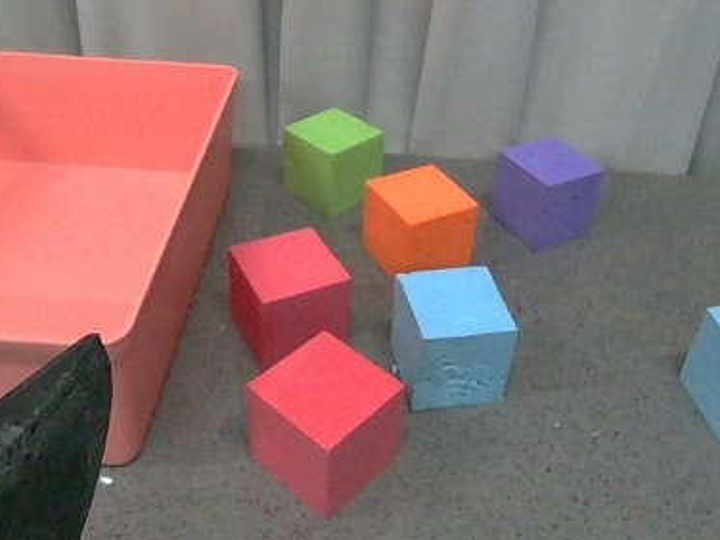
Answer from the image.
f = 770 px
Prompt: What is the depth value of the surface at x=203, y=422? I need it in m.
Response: 0.45 m

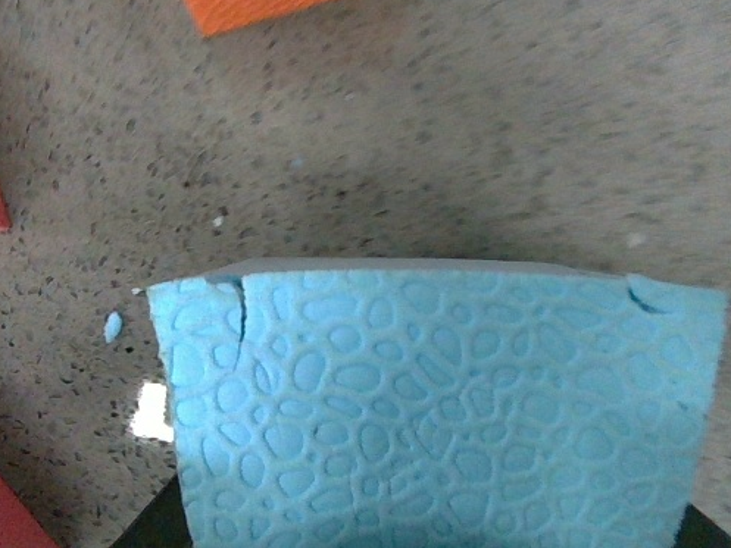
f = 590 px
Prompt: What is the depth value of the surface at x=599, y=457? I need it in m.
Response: 0.06 m

